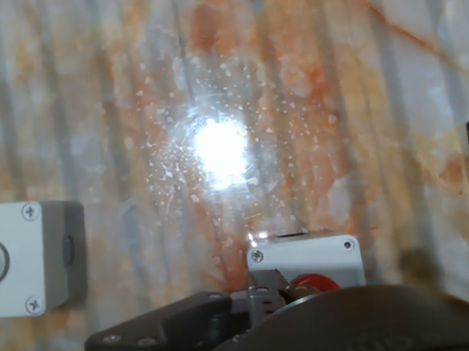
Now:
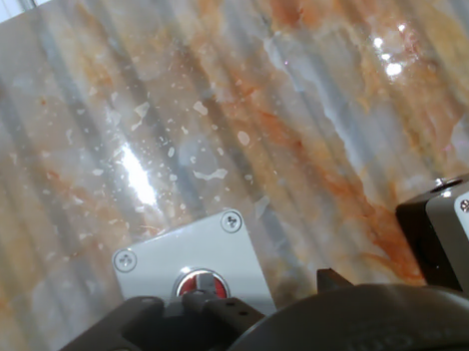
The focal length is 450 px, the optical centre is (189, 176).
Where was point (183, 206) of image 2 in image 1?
[61, 189]
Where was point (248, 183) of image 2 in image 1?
[122, 184]
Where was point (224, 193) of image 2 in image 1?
[97, 186]
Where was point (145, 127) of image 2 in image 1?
[49, 113]
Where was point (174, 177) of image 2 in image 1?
[60, 162]
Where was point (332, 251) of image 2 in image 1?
[176, 262]
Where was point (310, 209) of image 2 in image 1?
[168, 220]
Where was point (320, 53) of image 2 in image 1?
[223, 81]
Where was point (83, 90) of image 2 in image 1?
[10, 72]
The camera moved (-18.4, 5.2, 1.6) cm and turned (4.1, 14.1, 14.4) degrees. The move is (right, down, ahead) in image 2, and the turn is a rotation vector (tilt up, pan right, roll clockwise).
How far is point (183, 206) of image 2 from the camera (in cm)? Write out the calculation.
Match in image 1: (61, 189)
Lens distortion: small
Without the rotation = (61, 189) rotated by (-4.1, -14.1, -14.4) degrees = (-58, 275)
Shift in x = -58 - 183 = -241 px
Pixels from centre = -58 - 189 = -247 px
Depth = (focal length * move right - pixels from centre * move ahead) / shift = (450 * (-18.4) - (-247) * 1.6) / (-241) = (-8280 - (-395.2)) / (-241) = -7884.8 / (-241) = 32.7 cm
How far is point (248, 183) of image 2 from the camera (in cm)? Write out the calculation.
Match in image 1: (122, 184)
Lens distortion: small
Without the rotation = (122, 184) rotated by (-4.1, -14.1, -14.4) degrees = (11, 250)
Shift in x = 11 - 248 = -237 px
Pixels from centre = 11 - 189 = -178 px
Depth = (focal length * move right - pixels from centre * move ahead) / shift = (450 * (-18.4) - (-178) * 1.6) / (-237) = (-8280 - (-284.8)) / (-237) = -7995.2 / (-237) = 33.7 cm
